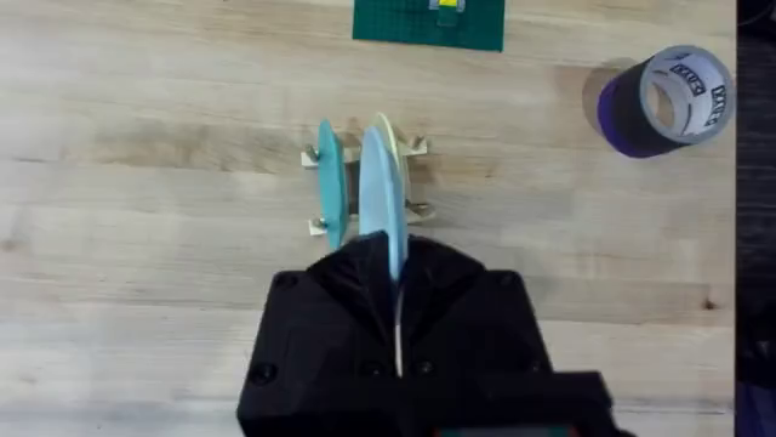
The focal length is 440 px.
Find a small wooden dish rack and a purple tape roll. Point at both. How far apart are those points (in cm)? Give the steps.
Small wooden dish rack: at (416, 147), depth ≈ 45.2 cm
Purple tape roll: at (666, 98), depth ≈ 48.3 cm
Difference in the image plane ≈ 28.0 cm
Depth difference = 48.3 - 45.2 = 3.1 cm
Total distance = √(difference in the image plane² + depth difference²) = √(28.0² + 3.1²) = 28.2 cm
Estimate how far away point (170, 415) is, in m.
0.430
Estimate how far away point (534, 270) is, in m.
0.466
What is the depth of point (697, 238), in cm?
48.2
